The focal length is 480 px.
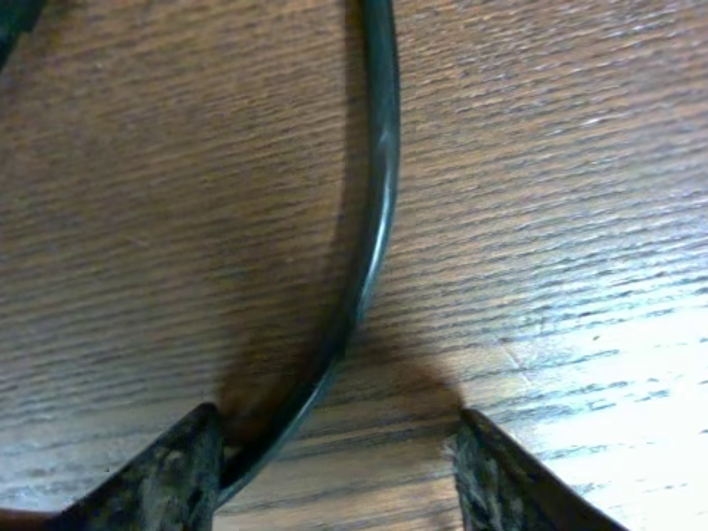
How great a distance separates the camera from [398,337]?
0.095m

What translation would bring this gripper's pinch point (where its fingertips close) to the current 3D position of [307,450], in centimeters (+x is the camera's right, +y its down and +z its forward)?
(-0.7, 0.5, 0.6)

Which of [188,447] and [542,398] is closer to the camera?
[188,447]

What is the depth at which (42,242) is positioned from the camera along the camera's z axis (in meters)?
0.092

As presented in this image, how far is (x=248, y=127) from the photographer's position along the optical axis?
8.7 cm

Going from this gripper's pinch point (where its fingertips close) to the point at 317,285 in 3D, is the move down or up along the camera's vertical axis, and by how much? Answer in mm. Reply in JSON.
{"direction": "up", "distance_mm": 31}

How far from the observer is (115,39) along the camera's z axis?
8.4 cm

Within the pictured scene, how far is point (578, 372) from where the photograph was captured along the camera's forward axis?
3.80 inches

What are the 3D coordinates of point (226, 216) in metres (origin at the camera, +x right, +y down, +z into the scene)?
(-0.024, -0.009, 0.090)

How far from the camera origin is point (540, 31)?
0.084 m

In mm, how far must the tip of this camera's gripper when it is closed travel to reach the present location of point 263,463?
18

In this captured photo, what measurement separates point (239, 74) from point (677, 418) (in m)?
0.109

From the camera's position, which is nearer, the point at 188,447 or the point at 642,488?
the point at 188,447

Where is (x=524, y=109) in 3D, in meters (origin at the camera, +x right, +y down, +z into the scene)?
(0.031, -0.028, 0.086)

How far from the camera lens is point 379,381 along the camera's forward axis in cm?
9.7

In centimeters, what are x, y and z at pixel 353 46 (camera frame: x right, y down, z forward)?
(0.0, -3.9, 8.4)

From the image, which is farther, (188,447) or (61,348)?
(61,348)

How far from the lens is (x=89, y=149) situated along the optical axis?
0.088m

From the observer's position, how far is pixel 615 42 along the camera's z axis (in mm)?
84

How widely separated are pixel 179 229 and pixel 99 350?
1.22 inches

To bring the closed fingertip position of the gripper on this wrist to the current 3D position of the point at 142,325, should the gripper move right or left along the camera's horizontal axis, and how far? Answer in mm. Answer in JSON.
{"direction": "left", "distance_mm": 40}

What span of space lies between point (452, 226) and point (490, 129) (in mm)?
19

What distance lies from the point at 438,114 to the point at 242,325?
55mm

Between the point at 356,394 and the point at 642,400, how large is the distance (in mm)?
58

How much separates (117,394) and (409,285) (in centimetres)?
6.5
